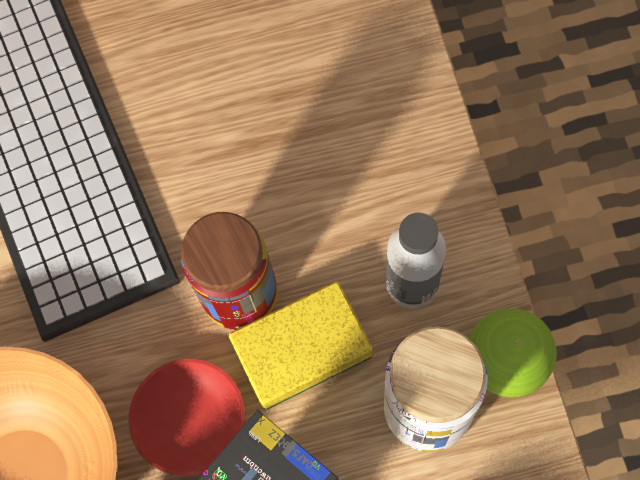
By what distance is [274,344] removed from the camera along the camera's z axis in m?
0.96

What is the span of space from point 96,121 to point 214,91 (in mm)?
114

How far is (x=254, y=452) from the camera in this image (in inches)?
30.41

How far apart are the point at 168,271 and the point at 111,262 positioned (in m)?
0.05

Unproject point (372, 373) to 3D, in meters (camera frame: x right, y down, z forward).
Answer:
(0.045, 0.115, 0.982)

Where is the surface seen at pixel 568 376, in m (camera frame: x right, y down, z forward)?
(0.374, 0.206, 1.709)

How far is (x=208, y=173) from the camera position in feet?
3.43

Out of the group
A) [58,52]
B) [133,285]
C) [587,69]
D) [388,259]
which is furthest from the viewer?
[587,69]

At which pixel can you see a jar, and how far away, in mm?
[433,388], 822 mm

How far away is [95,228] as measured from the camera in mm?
1016

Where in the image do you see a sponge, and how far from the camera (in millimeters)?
[301, 345], 958 millimeters

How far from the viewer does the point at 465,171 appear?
1.03 meters

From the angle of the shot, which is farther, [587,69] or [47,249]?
[587,69]

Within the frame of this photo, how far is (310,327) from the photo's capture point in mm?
963

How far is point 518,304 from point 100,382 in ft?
1.22

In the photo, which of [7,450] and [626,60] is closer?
[7,450]

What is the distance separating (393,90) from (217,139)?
0.17 m

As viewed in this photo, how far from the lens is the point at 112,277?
1.00 meters

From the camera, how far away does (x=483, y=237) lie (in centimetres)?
101.5
